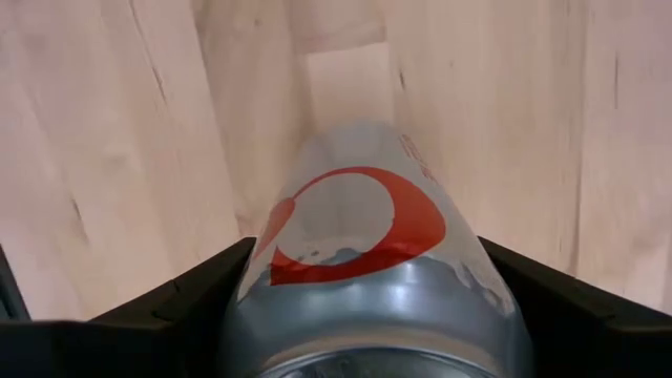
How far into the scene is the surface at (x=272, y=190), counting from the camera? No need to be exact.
About 183mm
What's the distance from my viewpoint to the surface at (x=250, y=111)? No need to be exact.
About 174mm
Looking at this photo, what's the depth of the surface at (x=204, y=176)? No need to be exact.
About 184mm
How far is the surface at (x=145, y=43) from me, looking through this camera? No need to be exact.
About 169mm
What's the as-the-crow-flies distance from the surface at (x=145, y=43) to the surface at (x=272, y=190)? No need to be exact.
About 97mm
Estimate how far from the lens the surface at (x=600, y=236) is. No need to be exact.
About 178mm
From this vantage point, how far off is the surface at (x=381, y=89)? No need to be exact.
About 168mm
